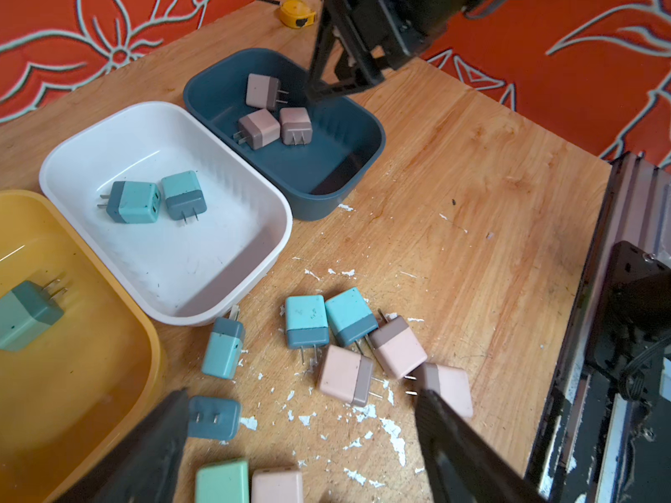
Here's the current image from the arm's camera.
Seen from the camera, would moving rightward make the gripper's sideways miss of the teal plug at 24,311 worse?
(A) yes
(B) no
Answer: (A) yes
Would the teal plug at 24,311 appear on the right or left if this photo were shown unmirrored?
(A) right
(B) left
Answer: (B) left
